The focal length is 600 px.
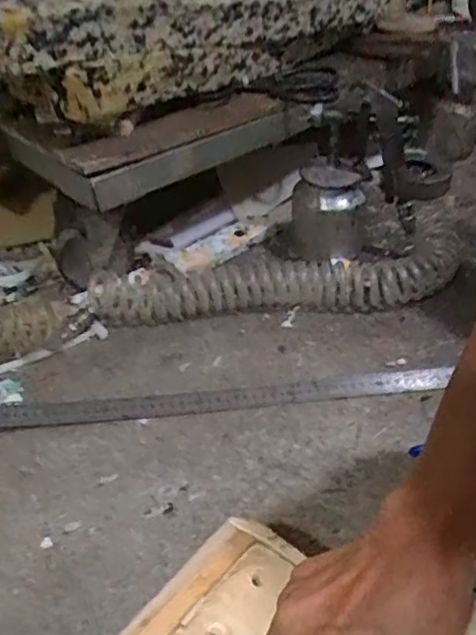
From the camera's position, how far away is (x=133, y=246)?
81.1cm

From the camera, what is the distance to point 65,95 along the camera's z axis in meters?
0.66

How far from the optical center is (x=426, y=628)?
250 mm

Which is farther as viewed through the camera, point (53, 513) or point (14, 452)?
point (14, 452)

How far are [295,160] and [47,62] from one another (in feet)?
1.39

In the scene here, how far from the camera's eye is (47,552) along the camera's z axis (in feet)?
1.71

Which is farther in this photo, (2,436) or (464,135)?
(464,135)

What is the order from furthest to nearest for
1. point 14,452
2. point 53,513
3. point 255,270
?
point 255,270 → point 14,452 → point 53,513

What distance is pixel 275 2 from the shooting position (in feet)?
2.81

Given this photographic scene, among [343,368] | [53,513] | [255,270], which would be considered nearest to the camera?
[53,513]

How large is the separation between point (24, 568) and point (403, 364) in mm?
443

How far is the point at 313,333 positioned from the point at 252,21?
17.52 inches

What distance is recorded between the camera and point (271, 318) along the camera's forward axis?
30.02 inches

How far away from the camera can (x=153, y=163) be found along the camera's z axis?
0.74 metres

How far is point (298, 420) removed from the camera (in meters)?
0.62

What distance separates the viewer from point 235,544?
0.41 meters

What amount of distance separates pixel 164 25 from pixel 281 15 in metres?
0.20

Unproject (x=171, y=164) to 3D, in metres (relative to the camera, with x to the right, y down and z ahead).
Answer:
(-0.081, -0.188, 0.758)

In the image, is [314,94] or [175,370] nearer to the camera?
[175,370]

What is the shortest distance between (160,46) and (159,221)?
0.708ft

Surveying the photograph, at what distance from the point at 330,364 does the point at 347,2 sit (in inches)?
23.72

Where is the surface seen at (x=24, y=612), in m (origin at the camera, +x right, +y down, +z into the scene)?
(-0.171, 0.237, 0.482)

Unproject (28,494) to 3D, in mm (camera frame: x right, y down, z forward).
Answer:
(-196, 166, 569)
